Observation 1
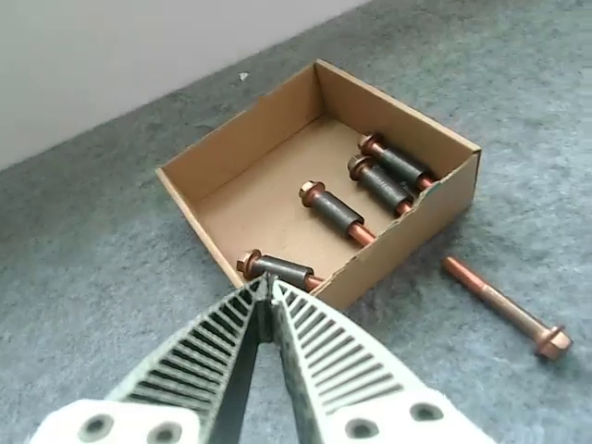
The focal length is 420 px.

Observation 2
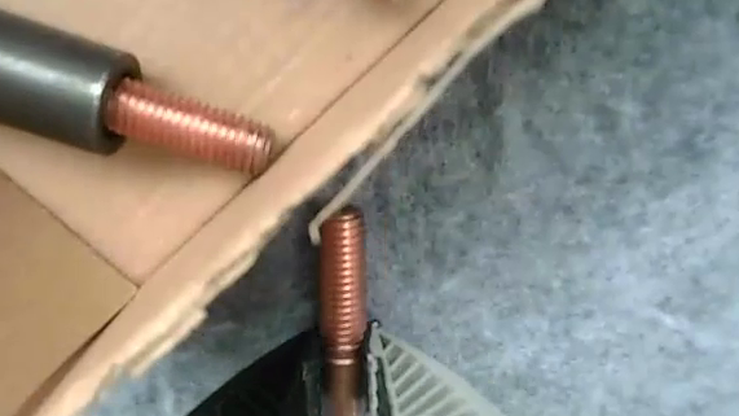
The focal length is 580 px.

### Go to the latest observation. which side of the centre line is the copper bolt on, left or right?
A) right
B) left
B

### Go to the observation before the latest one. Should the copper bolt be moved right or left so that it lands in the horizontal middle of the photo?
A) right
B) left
B

